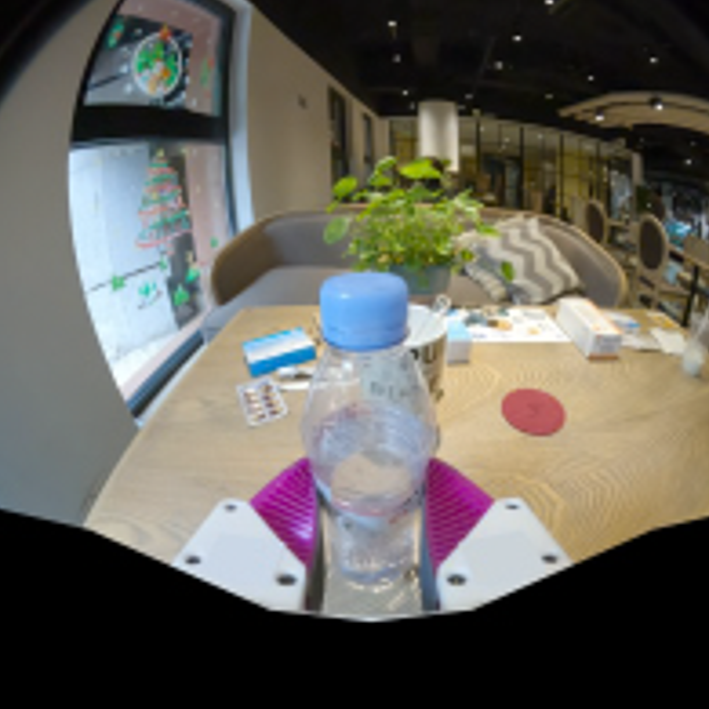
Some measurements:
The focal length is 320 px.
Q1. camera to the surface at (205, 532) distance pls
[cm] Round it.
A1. around 8 cm

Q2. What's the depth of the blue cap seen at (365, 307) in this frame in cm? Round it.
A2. around 9 cm

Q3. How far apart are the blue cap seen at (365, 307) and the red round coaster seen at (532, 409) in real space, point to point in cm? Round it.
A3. around 36 cm

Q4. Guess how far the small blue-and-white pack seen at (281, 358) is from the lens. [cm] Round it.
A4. around 46 cm

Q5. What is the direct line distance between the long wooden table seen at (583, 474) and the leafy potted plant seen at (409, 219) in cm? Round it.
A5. around 45 cm

